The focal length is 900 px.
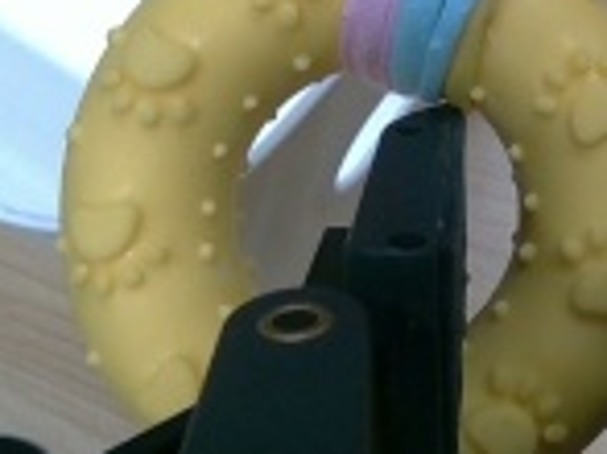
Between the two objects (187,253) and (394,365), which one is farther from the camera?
(187,253)

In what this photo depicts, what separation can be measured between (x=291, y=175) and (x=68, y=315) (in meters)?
0.144

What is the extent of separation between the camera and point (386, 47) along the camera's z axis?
0.096 m

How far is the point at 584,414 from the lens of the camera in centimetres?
9.1

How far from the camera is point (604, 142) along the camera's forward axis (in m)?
0.089

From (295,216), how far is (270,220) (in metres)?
0.013

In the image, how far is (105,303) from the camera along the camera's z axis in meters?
0.102

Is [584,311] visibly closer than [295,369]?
No

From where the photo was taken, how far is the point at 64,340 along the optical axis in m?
0.297

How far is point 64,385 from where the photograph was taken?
0.962 feet

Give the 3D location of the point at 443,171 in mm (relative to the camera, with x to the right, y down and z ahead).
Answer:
(14, -5, 87)

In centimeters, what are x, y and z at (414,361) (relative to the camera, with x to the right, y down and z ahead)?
(1.0, 1.1, 7.6)

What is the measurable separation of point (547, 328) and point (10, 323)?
238 millimetres

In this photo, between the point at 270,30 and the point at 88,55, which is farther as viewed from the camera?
the point at 88,55

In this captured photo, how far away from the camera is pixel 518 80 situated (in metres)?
0.092

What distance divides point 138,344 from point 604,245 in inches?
1.97

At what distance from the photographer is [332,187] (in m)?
0.207

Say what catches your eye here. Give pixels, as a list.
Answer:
- yellow ring toy (245,216)
